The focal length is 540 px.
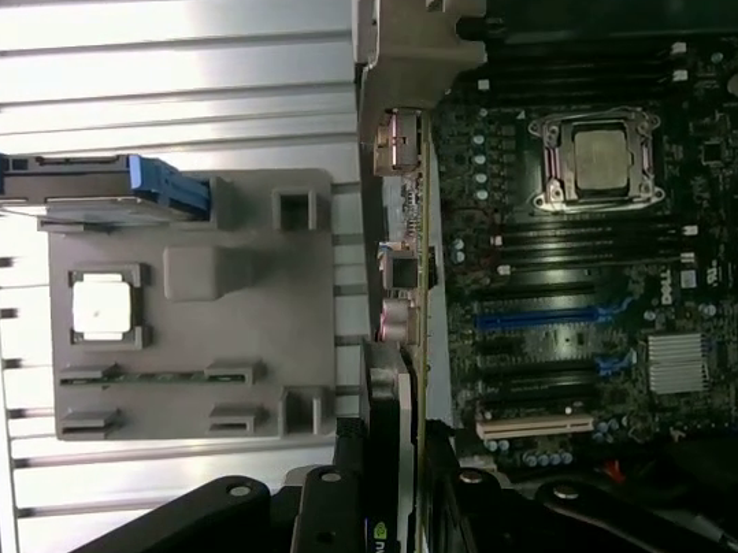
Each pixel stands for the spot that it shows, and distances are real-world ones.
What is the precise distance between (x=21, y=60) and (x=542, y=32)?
0.404 m

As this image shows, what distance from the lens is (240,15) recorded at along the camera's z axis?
418mm

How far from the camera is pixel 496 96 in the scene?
402mm

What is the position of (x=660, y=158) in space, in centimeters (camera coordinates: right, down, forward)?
(22.4, -9.1, 41.0)

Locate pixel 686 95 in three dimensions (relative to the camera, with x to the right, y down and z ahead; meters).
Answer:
(0.244, -0.139, 0.409)

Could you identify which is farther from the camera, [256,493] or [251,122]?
[251,122]

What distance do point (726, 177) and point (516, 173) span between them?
165 millimetres

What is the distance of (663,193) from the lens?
0.410 metres

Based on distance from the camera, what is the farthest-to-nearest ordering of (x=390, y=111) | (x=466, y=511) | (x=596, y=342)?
(x=596, y=342) > (x=390, y=111) > (x=466, y=511)

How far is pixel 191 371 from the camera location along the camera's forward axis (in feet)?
1.375

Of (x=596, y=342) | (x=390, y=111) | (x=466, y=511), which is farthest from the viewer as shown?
(x=596, y=342)

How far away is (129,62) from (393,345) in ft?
1.243

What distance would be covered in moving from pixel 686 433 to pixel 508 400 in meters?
0.144

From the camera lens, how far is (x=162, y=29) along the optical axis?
0.418m

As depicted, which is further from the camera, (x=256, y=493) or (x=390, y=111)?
(x=390, y=111)

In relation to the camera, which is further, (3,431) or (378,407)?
(3,431)

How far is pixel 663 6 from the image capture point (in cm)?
35.5

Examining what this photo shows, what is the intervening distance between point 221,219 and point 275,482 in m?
0.214

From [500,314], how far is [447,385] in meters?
0.165

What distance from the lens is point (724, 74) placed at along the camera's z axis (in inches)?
16.14

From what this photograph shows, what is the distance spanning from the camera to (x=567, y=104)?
0.405 m

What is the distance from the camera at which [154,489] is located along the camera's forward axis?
0.431 meters

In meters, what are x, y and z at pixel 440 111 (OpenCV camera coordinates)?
(0.054, -0.125, 0.405)
